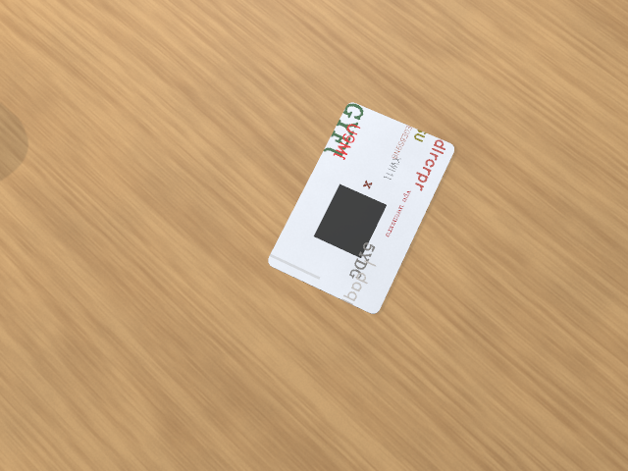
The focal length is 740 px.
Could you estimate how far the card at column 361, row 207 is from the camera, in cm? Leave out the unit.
33.1
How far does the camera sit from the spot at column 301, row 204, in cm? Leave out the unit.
33.3
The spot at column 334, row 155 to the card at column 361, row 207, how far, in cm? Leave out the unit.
2.8
